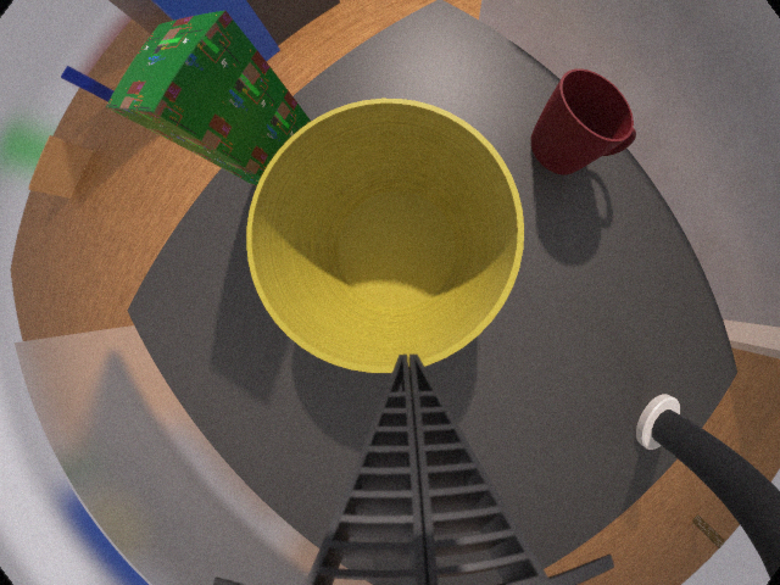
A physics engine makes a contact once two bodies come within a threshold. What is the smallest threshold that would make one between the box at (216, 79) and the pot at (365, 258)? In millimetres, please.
About 29 mm.
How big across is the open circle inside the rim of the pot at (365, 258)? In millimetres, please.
About 201 mm.
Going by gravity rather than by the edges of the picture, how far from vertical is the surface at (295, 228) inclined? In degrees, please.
About 12°.
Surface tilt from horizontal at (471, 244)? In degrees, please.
About 73°.
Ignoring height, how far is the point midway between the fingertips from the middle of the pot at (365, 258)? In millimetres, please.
About 86 mm.
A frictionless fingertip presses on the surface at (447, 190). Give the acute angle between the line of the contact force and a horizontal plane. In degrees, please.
About 17°.
